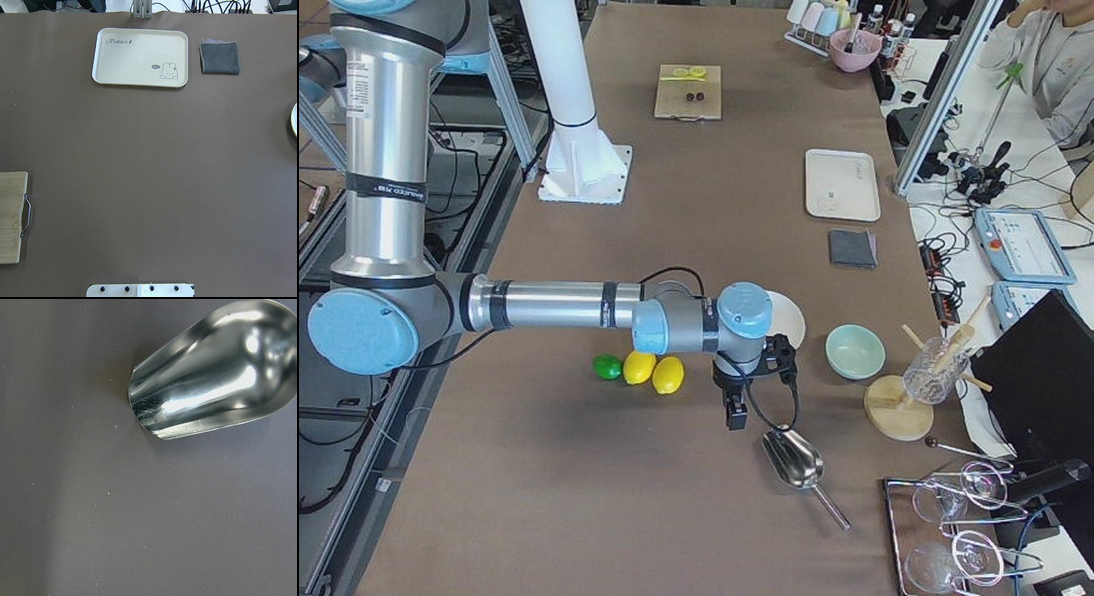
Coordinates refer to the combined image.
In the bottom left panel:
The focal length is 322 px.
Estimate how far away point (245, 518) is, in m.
0.308
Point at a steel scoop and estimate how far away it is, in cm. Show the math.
Pixel: (225, 367)
Edge pixels: (214, 310), (250, 420)
Size in the image = √((250 − 214)² + (420 − 310)²) = 116 px
Real size ≈ 9.9 cm
Distance = focal length × real size ÷ size in the image = 322 × 9.9 ÷ 116 = 27.5 cm
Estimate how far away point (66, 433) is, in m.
0.298
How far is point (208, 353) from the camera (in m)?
0.276
